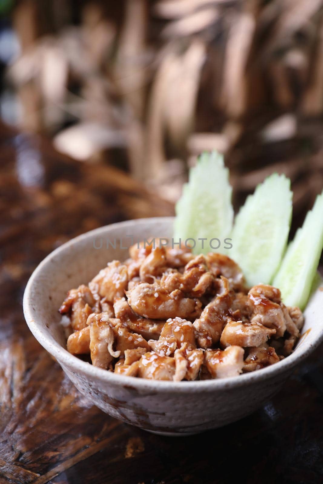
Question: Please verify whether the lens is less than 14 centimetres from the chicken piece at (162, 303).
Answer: no

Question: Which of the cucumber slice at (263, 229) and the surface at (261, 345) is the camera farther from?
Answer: the cucumber slice at (263, 229)

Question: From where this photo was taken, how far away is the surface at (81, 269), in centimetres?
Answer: roughly 34.4 centimetres

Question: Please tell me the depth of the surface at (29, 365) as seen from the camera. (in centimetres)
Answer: roughly 33.0 centimetres

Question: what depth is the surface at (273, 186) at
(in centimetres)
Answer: roughly 33.6 centimetres

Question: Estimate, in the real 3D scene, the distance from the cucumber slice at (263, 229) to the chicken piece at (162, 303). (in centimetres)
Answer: roughly 7.8 centimetres

